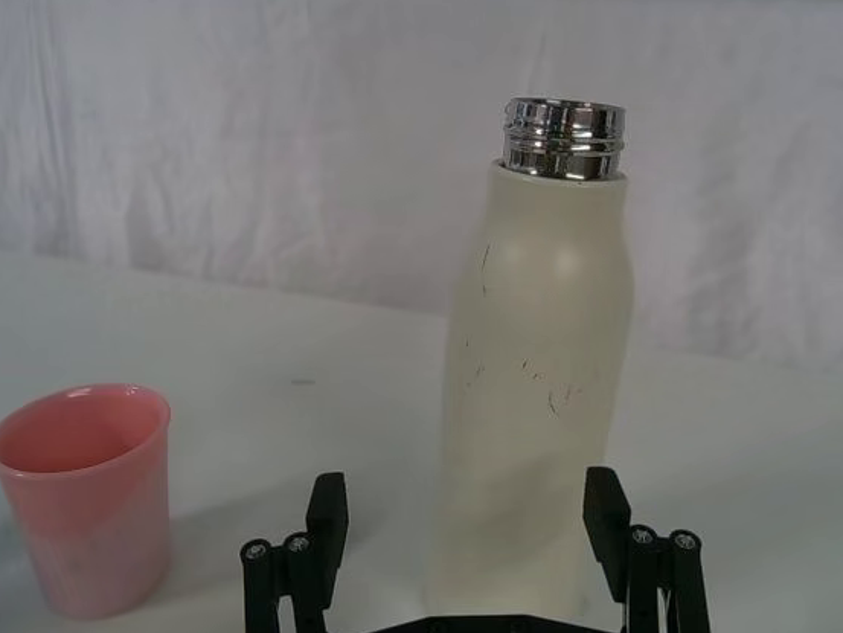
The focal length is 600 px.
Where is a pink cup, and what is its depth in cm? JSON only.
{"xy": [90, 482], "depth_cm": 23.1}
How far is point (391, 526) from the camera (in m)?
0.324
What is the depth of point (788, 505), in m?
0.358
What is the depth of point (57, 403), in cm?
27.2
